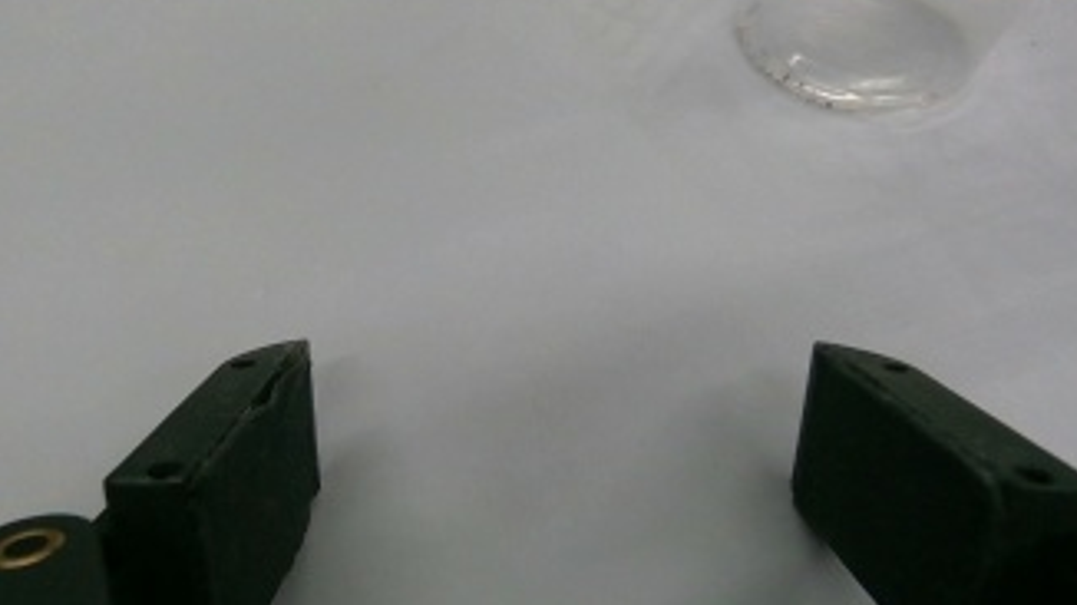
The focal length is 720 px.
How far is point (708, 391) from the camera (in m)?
0.12
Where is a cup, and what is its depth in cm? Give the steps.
Location: (867, 24)
Opposite edges: (738, 31), (1002, 31)
Span in the image = 1002 − 738 = 264 px
True span ≈ 5.8 cm
Distance = focal length × true span / span in the image = 720 × 5.8 / 264 = 15.8 cm
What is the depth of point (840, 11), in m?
0.16
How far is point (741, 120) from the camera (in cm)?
14.5
